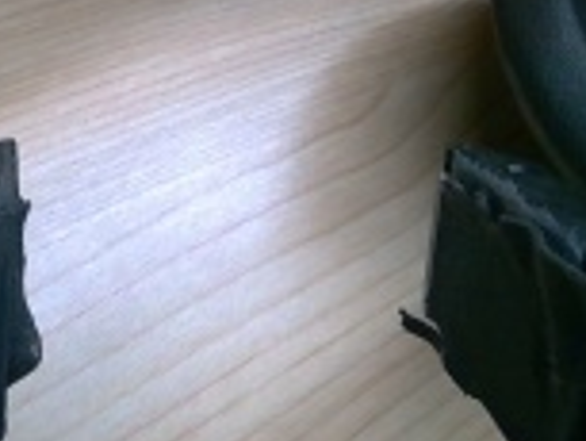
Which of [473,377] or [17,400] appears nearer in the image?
[473,377]

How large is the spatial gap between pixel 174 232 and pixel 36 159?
0.030 metres

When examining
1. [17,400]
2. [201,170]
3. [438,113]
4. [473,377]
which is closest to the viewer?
[473,377]

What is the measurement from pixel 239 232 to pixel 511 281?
0.083 m

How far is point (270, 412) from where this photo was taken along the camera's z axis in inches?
6.17

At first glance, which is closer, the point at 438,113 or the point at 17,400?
the point at 17,400

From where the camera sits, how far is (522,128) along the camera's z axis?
21.4 cm

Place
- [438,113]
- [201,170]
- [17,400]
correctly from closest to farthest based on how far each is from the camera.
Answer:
[17,400]
[201,170]
[438,113]

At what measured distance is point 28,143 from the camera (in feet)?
0.513

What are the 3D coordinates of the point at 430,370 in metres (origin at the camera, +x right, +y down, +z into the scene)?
(0.026, 0.030, 0.175)

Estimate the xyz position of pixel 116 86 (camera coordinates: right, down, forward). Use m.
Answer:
(-0.037, -0.028, 0.170)

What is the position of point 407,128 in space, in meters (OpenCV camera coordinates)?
(0.025, -0.021, 0.197)

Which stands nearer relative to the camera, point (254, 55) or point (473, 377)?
point (473, 377)

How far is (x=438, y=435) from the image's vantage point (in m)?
0.170

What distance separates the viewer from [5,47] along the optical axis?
0.162 metres

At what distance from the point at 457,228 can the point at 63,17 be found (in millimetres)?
105

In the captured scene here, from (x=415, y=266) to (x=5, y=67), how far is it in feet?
0.311

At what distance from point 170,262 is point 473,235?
0.074 m

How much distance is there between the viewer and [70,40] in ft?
0.556

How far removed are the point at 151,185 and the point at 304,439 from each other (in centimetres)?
5.6

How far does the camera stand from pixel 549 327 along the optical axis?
0.086 m

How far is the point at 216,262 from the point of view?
16.4 cm

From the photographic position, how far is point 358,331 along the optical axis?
0.561ft
